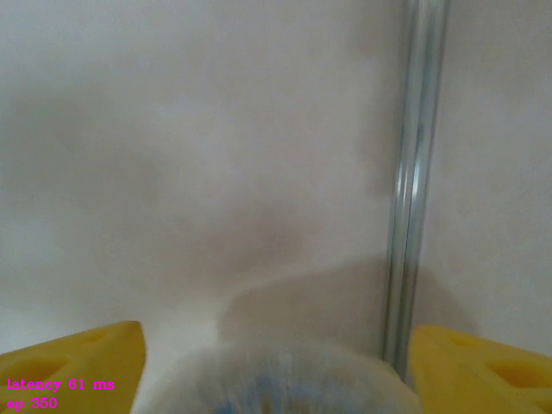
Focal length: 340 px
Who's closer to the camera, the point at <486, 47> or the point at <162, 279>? the point at <486, 47>
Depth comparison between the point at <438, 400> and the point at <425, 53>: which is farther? the point at <425, 53>
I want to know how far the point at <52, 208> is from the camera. 0.347 m
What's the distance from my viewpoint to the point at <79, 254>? 0.376 m
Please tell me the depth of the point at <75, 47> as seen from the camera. 0.298 m
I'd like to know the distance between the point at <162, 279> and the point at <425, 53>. 0.402 m
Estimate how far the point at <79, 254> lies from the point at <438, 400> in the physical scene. 0.393 m
